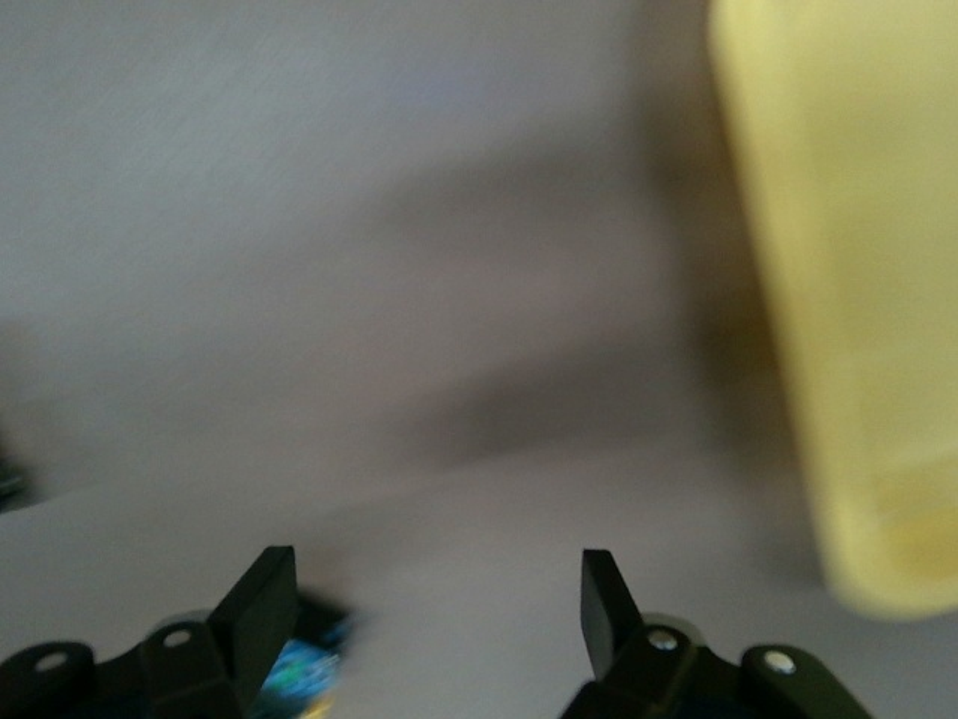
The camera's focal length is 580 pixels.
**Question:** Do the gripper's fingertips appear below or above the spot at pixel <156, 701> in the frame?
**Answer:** above

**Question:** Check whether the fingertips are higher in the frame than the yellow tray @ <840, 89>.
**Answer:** no

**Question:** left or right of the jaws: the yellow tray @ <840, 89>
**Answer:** right

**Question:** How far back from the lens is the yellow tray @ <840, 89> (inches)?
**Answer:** 7.3 inches

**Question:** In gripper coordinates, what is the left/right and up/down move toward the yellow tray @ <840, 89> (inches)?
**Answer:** 5.0 inches to the right; 5.7 inches up

